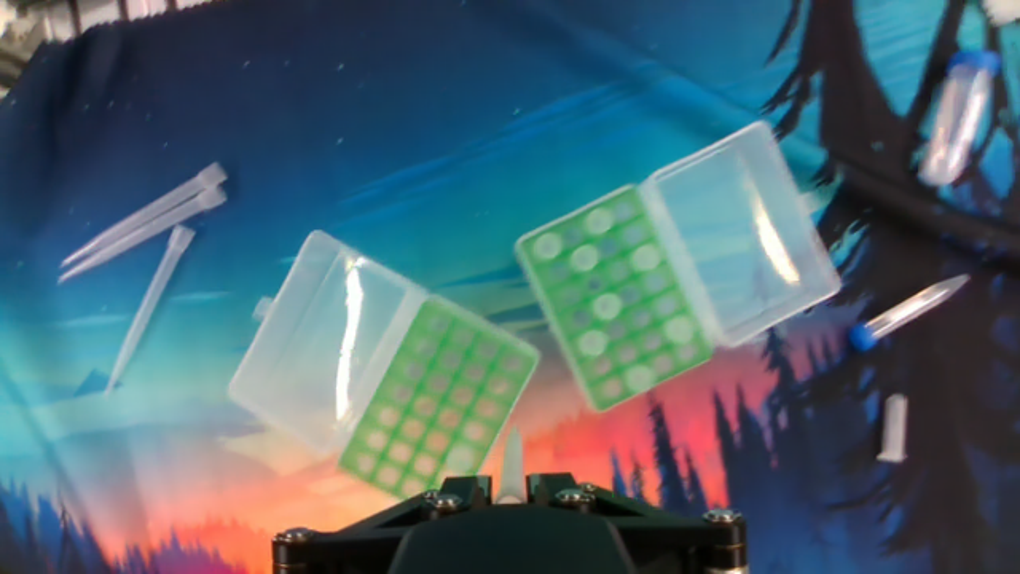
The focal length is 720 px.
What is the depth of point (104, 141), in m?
0.588
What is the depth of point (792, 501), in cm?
60.9
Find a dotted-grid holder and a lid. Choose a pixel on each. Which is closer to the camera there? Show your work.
Dotted-grid holder: at (628, 332), depth ≈ 46.6 cm
Lid: at (741, 241), depth ≈ 59.9 cm
Depths: 46.6 < 59.9
Answer: dotted-grid holder
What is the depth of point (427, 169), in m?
0.594
